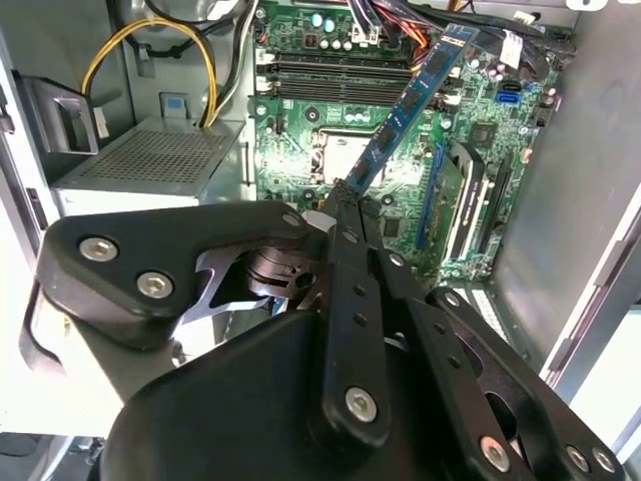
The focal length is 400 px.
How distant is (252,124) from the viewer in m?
0.350

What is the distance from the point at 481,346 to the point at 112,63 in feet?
1.082

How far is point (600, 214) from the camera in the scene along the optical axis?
26.4 centimetres

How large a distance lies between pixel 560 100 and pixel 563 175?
0.059 m

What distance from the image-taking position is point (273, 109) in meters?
0.334

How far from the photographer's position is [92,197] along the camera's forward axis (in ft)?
0.733

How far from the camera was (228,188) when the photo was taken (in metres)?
0.303

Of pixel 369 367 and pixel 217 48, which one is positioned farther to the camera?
pixel 217 48

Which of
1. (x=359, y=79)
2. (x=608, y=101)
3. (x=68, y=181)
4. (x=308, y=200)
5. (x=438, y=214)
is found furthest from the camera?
(x=308, y=200)

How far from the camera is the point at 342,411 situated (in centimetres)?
6.2

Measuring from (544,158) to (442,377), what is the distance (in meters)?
0.317

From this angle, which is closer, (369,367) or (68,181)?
(369,367)

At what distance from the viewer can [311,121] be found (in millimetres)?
338

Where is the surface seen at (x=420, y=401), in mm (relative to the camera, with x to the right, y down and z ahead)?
(20, 32, 78)

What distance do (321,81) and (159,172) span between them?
148mm

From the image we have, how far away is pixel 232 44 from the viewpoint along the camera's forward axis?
0.313 metres

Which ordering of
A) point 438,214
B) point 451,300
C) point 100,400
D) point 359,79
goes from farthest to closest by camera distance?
1. point 438,214
2. point 359,79
3. point 451,300
4. point 100,400

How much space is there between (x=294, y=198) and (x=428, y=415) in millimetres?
314

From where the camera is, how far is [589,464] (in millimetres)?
76

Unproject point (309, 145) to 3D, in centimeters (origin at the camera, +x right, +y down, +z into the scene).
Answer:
(-0.8, -8.1, 35.0)

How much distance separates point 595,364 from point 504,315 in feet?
0.364

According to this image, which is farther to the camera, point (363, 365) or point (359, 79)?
point (359, 79)

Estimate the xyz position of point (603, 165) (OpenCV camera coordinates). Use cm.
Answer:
(19.1, -4.9, 26.3)
